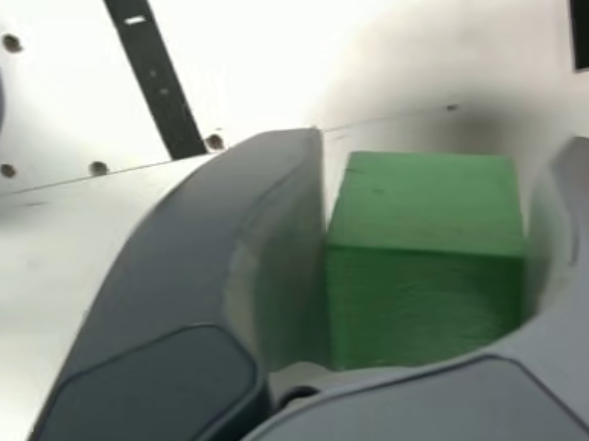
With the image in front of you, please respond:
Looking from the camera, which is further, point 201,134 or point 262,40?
point 201,134

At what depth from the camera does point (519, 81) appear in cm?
24.8

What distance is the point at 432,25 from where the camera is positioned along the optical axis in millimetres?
241

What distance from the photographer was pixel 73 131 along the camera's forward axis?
0.972 feet

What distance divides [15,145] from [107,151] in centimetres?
4.9

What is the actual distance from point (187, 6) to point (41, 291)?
0.196 meters

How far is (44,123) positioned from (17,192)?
0.048 metres

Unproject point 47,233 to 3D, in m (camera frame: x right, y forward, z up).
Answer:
(-0.135, 0.332, -0.007)

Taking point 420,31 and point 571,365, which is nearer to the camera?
point 571,365

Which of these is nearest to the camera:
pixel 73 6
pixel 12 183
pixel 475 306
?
pixel 475 306

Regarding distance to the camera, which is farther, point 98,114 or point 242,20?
point 98,114

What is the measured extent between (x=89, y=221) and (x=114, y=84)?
0.082 m

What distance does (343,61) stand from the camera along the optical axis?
0.256m

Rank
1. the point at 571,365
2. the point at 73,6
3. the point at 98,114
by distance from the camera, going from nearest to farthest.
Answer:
the point at 571,365
the point at 73,6
the point at 98,114

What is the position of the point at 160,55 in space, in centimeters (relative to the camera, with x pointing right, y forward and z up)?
(-6.0, 26.8, 7.5)

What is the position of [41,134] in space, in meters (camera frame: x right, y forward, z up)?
(-0.126, 0.300, 0.043)

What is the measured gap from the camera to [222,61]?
0.868ft

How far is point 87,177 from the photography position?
309 millimetres

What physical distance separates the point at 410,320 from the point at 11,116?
9.86 inches

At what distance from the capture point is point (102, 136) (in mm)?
295

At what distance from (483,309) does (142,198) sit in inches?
8.97

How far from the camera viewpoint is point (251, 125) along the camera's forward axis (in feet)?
0.914

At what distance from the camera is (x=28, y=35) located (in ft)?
0.897
